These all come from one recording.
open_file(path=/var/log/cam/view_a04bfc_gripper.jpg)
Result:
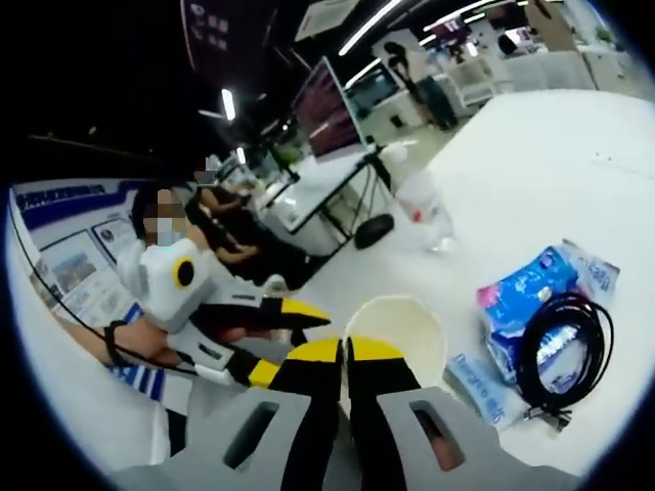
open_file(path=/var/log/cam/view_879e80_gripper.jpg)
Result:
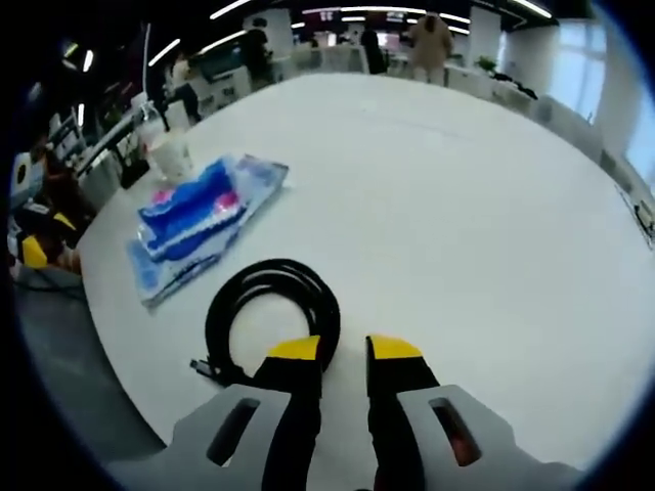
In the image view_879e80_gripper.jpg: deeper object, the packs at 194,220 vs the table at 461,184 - the table
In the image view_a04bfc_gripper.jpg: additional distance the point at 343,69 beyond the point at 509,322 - 139.7 in
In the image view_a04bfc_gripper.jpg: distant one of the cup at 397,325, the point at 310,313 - the point at 310,313
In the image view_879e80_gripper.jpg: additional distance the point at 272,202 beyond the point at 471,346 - 4.1 in
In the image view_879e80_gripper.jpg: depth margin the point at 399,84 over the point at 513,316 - 19.7 in
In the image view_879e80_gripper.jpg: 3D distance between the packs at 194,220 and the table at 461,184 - 12.3 in
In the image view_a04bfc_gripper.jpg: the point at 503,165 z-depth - 13.3 in
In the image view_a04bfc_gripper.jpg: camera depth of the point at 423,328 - 4.8 in
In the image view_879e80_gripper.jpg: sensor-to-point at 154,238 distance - 7.0 in
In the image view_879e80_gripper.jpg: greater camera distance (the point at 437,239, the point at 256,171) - the point at 256,171
